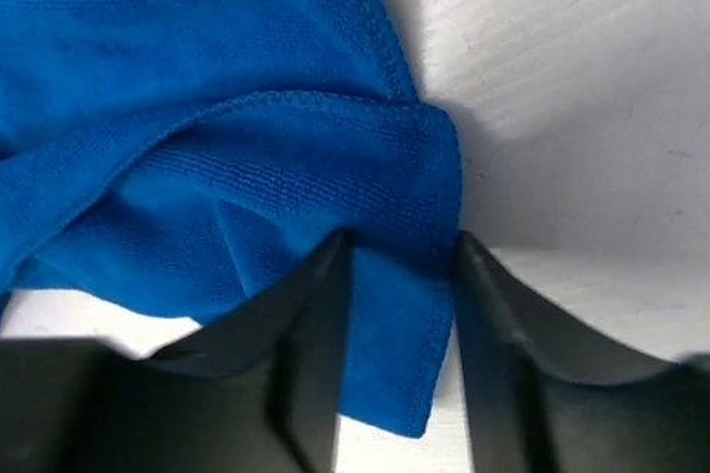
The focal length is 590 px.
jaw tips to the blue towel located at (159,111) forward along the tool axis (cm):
3.5
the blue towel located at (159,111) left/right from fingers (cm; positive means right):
-6.8
